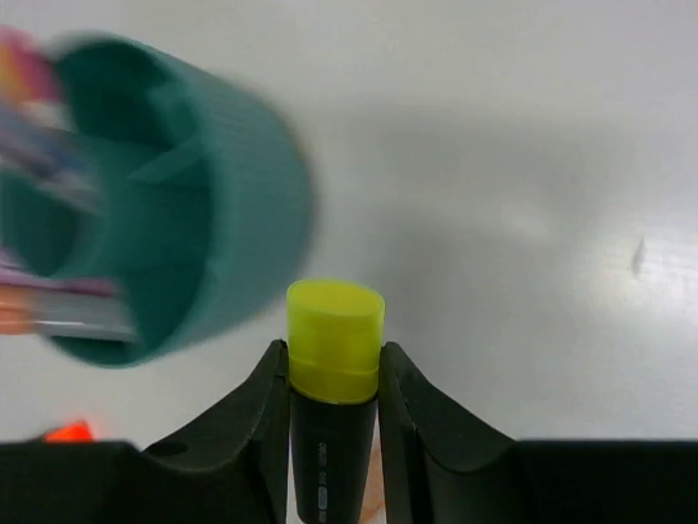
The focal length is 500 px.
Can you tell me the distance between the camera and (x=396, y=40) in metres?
0.267

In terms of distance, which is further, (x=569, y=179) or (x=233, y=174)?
(x=569, y=179)

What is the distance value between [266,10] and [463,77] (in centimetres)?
12.4

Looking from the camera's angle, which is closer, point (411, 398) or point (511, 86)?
point (411, 398)

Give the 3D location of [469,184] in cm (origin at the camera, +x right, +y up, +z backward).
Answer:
(6.1, 3.9, -25.6)

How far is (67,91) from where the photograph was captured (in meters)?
0.237

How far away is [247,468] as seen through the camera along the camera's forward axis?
68mm

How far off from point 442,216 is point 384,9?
0.114m

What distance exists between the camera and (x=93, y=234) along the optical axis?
197 millimetres

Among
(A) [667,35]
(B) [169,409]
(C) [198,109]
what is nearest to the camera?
(C) [198,109]

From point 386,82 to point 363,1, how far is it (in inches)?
1.79

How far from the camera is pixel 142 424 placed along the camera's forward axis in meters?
0.352

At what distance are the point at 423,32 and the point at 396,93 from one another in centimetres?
3.3

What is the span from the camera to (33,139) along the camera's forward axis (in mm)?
175

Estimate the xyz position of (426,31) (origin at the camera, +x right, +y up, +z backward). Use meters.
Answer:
(0.040, 0.118, -0.261)

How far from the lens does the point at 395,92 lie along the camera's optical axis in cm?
26.8

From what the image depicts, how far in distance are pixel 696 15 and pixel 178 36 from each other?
27.8cm

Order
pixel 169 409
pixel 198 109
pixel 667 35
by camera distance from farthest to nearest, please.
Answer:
pixel 169 409 → pixel 667 35 → pixel 198 109

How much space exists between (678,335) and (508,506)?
0.228m

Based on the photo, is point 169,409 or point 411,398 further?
point 169,409

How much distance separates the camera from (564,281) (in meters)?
0.242

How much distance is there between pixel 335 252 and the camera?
11.29 inches

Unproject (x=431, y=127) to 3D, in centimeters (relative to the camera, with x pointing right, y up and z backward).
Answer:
(4.2, 6.9, -26.2)
